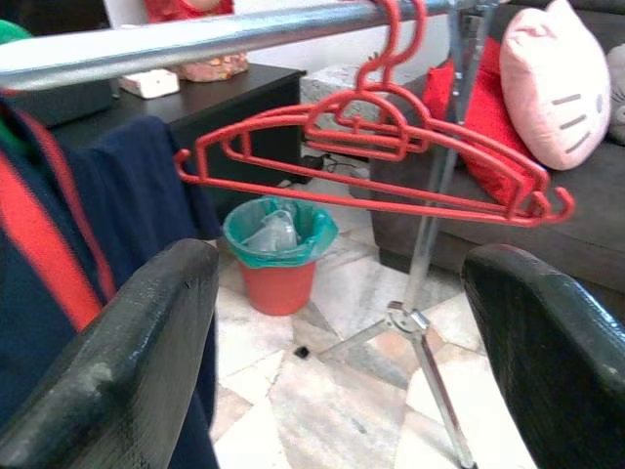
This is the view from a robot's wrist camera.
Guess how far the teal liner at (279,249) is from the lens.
97.1cm
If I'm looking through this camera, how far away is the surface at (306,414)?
85.6cm
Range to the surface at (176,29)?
18.9cm
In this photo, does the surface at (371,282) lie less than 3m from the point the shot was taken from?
Yes
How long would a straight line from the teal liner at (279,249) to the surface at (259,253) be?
8.0cm
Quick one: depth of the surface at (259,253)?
90.2cm
